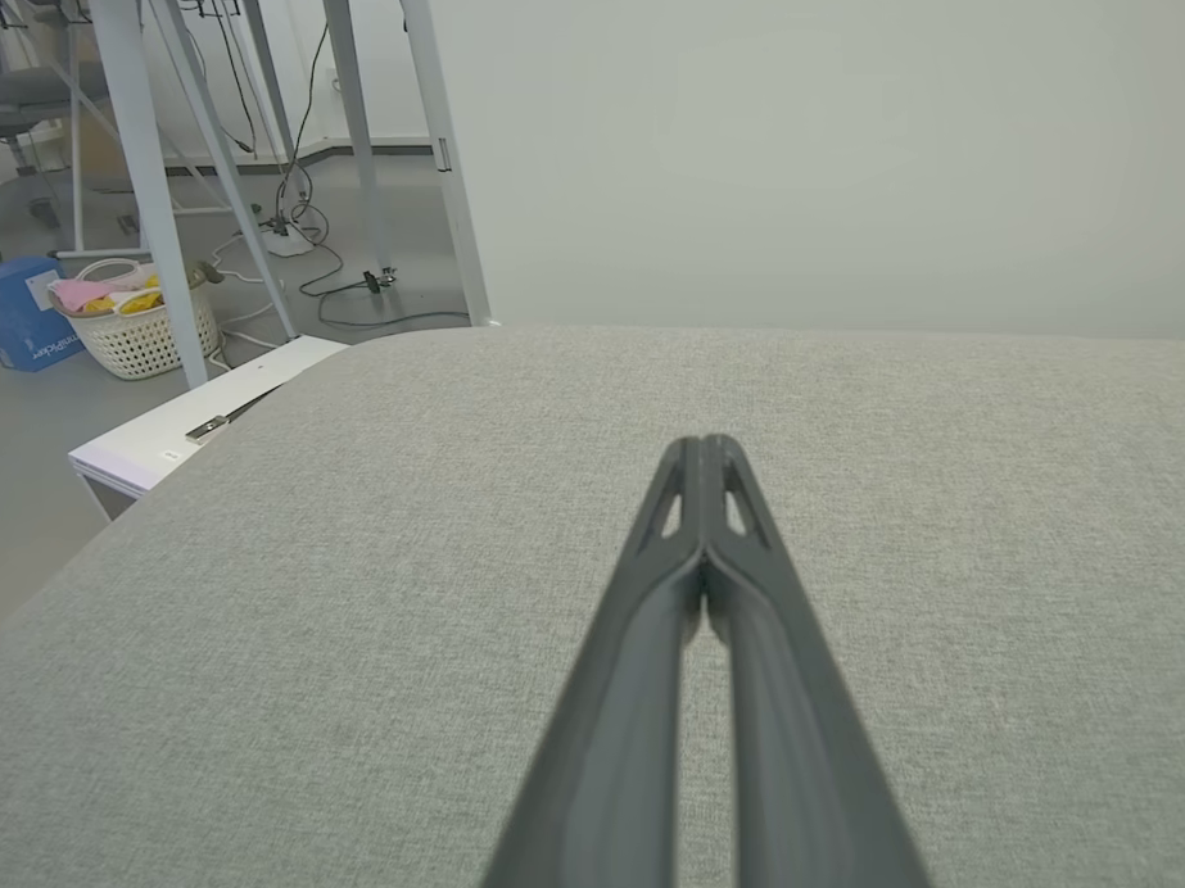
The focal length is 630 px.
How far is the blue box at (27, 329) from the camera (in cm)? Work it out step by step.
Actual size ≈ 22.6 cm
Edges: (5, 262), (40, 368)
Size in pixels = √((40 - 5)² + (368 - 262)²) = 112 px
Depth = focal length · actual size / size in pixels = 630 · 22.6 / 112 = 127.1 cm
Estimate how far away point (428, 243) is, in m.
1.860
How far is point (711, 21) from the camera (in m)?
0.567
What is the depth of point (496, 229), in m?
0.718
